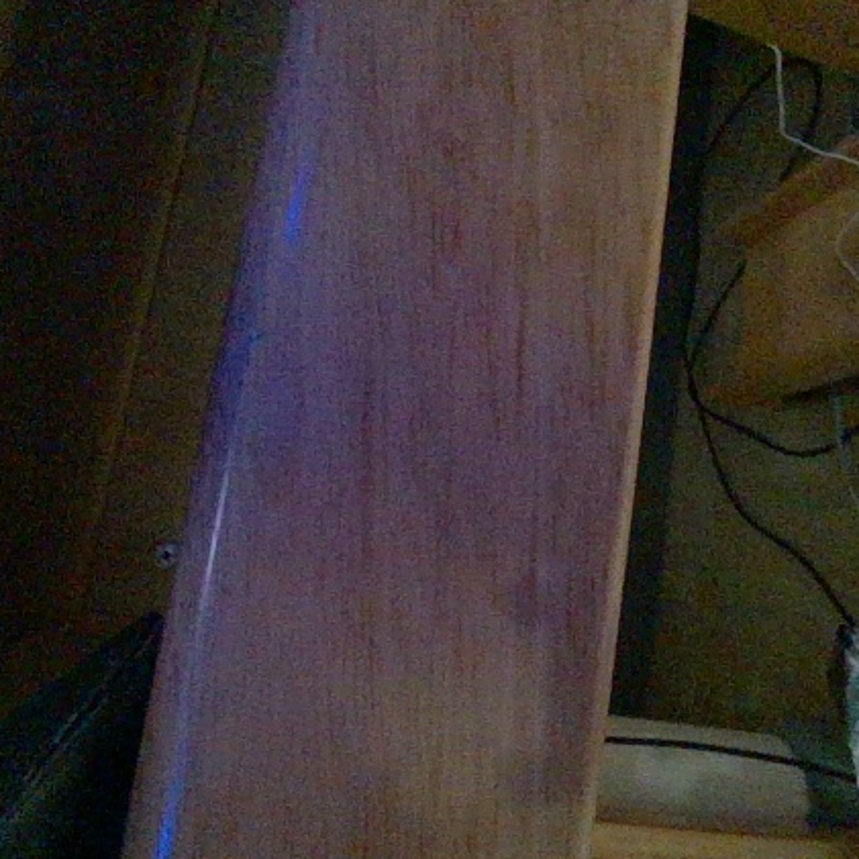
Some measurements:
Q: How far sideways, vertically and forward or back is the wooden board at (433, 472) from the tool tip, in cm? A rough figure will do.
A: Left 1 centimeter; up 3 centimeters; back 1 centimeter
